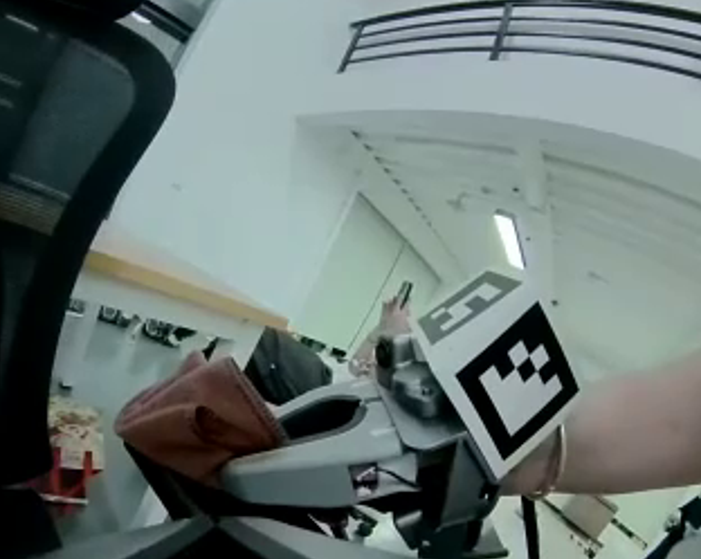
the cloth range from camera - 0.158 meters
